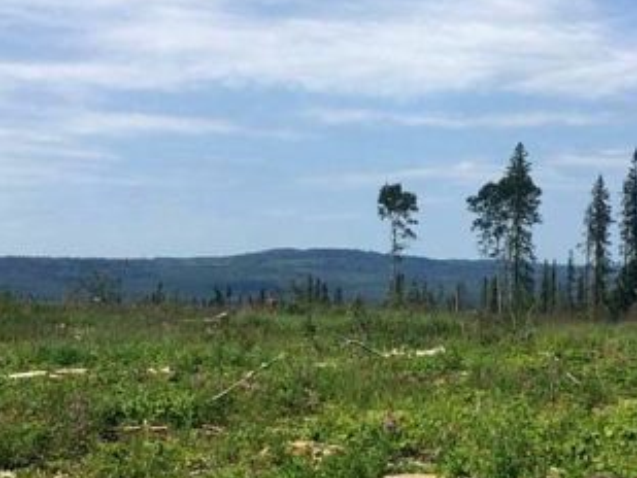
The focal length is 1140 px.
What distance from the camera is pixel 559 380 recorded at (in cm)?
1478

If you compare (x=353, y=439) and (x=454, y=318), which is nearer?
(x=353, y=439)

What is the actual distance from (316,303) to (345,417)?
25674mm

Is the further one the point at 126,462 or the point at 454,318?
the point at 454,318

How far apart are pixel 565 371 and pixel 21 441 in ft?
27.1

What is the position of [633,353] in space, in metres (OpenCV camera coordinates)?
(5.59, 2.02, 19.66)

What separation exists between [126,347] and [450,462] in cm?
1206

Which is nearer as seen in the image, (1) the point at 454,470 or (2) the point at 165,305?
(1) the point at 454,470

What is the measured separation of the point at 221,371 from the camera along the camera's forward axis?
643 inches

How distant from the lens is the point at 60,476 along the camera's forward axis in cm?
968

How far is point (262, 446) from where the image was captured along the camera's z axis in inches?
413

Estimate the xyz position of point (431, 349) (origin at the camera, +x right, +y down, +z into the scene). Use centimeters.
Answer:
(212, 207, 2112)

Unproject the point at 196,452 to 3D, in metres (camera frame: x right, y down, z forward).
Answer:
(-1.10, 1.95, 10.40)

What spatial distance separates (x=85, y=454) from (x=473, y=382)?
5.95 metres

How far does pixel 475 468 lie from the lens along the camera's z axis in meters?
8.18

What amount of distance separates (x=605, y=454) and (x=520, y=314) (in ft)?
75.7

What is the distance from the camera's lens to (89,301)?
122 ft

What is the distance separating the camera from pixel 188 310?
3360cm

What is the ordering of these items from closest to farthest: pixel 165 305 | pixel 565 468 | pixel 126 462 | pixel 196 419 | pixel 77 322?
1. pixel 565 468
2. pixel 126 462
3. pixel 196 419
4. pixel 77 322
5. pixel 165 305

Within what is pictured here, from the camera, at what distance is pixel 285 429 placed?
1160cm

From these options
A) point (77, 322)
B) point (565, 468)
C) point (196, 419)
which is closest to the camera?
point (565, 468)

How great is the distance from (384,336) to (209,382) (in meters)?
9.95

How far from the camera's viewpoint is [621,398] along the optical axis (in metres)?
13.6
